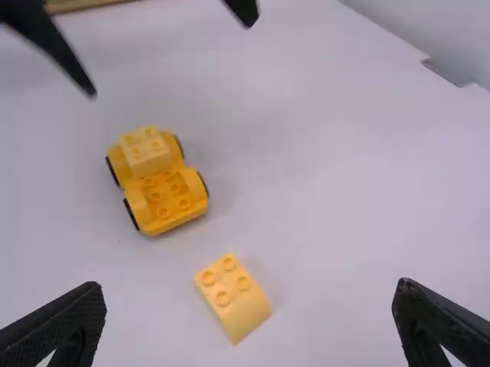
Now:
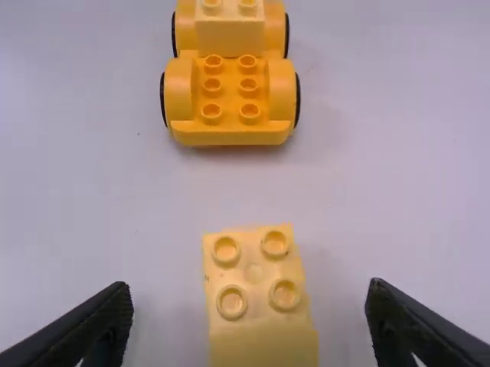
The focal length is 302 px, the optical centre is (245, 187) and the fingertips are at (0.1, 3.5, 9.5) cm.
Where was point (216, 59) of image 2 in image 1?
[149, 179]
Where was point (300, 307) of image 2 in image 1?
[252, 285]
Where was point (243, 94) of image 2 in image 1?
[175, 195]
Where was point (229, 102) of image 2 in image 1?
[170, 203]
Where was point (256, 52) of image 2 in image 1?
[169, 166]
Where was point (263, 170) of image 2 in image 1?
[202, 230]
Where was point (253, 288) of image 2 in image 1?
[228, 287]
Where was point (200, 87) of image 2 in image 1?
[150, 201]
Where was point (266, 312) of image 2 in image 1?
[238, 294]
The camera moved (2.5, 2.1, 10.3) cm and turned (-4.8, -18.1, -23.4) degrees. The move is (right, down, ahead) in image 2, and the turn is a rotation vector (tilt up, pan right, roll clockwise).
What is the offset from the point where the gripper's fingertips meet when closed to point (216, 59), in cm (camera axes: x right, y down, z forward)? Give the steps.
In image 1: (149, 179)
Lens distortion: small
Without the rotation = (149, 179) rotated by (4.8, 18.1, 23.4) degrees = (260, 138)
Shift in y = 138 - 59 = 79 px
Pixels from centre = 138 - 187 = -49 px
Depth = (focal length · move down - pixels from centre · move ahead) / shift = (302 · 2.1 - (-49) · 10.3) / 79 = (634.2 - (-504.7)) / 79 = 1138.9 / 79 = 14.4 cm
Right of the camera = (x - centre x) · depth / focal length = (216 - 245) · 14.4 / 302 = -1.4 cm
Down from the camera = (y - centre y) · depth / focal length = (59 - 187) · 14.4 / 302 = -6.1 cm
Offset = (right, down, depth) - fingertips = (-1.4, -6.1, 14.4) - (0.1, 3.5, 9.5) = (-1.5, -9.6, 4.9) cm
Between the fingers? no
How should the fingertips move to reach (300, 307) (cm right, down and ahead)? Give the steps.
In image 1: (252, 285)
Lens distortion: small
Without the rotation = (252, 285) rotated by (4.8, 18.1, 23.4) degrees = (311, 275)
Shift in y = 275 - 307 = -32 px
Pixels from centre = 275 - 187 = 88 px
Depth = (focal length · move down - pixels from centre · move ahead) / shift = (302 · 2.1 - 88 · 10.3) / (-32) = (634.2 - 906.4) / (-32) = -272.2 / (-32) = 8.5 cm
Right of the camera = (x - centre x) · depth / focal length = (300 - 245) · 8.5 / 302 = 1.5 cm
Down from the camera = (y - centre y) · depth / focal length = (307 - 187) · 8.5 / 302 = 3.4 cm
Offset = (right, down, depth) - fingertips = (1.5, 3.4, 8.5) - (0.1, 3.5, 9.5) = (1.4, -0.1, -1.0) cm
Between the fingers? yes
